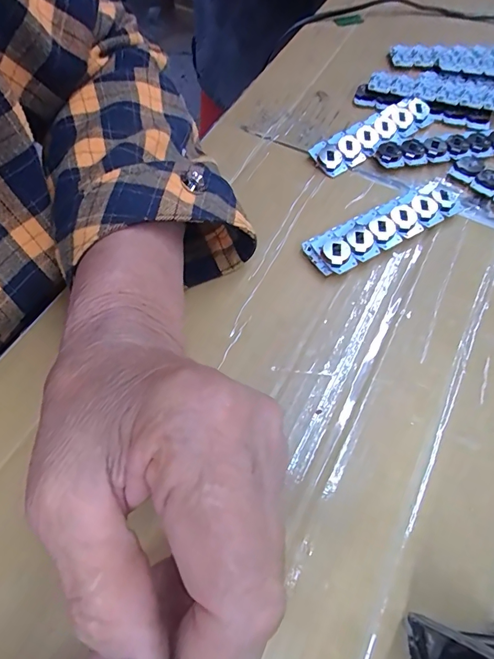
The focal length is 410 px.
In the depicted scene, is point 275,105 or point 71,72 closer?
point 71,72

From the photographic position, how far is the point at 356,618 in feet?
0.570

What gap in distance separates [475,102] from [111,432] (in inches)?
14.53

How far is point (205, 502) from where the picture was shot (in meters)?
0.097

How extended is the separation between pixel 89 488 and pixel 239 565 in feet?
0.158

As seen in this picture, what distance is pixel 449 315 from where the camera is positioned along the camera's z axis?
24.2cm

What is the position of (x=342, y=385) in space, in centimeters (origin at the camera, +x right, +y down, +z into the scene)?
(5.3, 3.1, 22.4)

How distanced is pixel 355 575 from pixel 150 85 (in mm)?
290

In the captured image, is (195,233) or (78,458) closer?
(78,458)

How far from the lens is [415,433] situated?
211 mm

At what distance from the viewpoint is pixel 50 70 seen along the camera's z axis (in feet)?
0.717

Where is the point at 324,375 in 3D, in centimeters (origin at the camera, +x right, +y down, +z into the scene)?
(4.3, 2.6, 22.6)

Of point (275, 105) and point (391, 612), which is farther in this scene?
point (275, 105)

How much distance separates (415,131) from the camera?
0.314 meters

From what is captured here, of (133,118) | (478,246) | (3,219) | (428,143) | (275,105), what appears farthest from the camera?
(275,105)

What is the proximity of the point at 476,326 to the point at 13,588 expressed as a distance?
272 mm

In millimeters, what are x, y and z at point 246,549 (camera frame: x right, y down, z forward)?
(0, 51, 95)

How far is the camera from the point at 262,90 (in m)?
0.345

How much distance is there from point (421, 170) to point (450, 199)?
34 millimetres

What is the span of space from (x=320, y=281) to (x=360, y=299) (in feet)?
0.088

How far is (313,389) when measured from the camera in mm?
222

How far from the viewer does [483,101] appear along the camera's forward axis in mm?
324

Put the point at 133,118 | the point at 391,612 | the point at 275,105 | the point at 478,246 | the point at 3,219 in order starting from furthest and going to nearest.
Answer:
1. the point at 275,105
2. the point at 478,246
3. the point at 133,118
4. the point at 3,219
5. the point at 391,612
